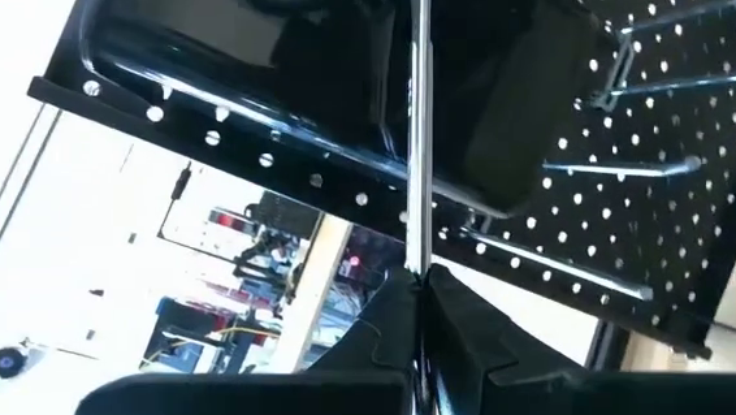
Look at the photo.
### Is the gap between the camera and the point at (77, 282) smaller than 1 metre? Format: JSON
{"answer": false}

### Is the gap between the camera and the point at (64, 293) smaller than 4 metres? Format: JSON
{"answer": true}

### Is the gap between the camera and the point at (38, 177) smaller than 6 metres? Format: JSON
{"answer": true}

### Is the gap between the camera and the point at (85, 147) smaller than 7 metres? Format: JSON
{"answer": true}

